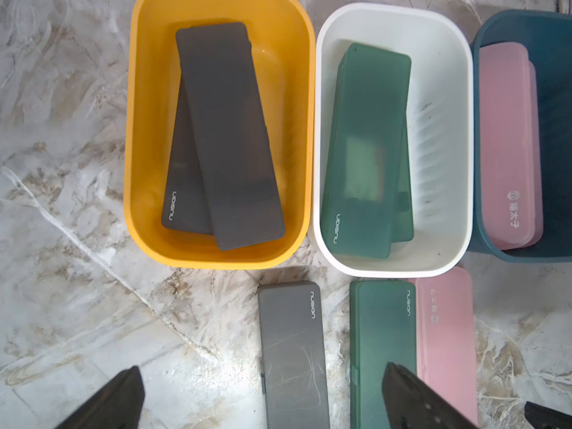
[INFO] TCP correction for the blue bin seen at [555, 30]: Right: 308 mm, up: 148 mm
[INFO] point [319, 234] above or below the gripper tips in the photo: Above
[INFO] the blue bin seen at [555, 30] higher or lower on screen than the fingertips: Higher
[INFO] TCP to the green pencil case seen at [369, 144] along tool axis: 203 mm
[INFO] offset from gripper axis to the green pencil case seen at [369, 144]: Right: 106 mm, up: 50 mm
